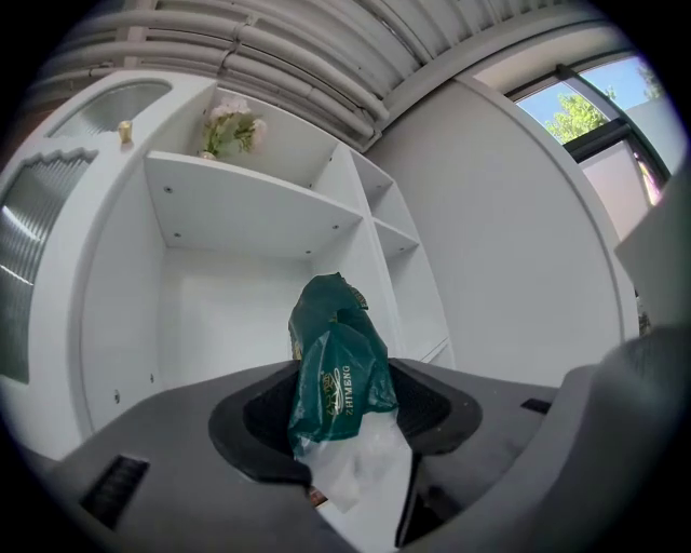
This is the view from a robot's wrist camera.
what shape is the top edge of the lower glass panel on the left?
wavy, scalloped
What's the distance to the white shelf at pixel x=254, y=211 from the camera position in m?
~0.272 m
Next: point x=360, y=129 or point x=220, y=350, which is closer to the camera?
point x=220, y=350
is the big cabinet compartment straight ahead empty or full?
looks empty
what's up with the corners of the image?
blacked out by fisheye vignetting
